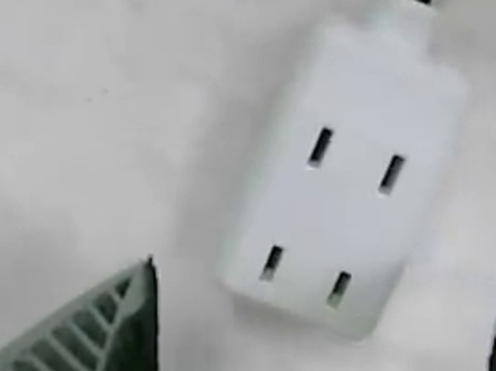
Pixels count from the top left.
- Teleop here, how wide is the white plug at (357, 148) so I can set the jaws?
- 3.1 centimetres
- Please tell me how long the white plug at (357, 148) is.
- 6.2 centimetres
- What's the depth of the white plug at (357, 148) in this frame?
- 14.9 centimetres
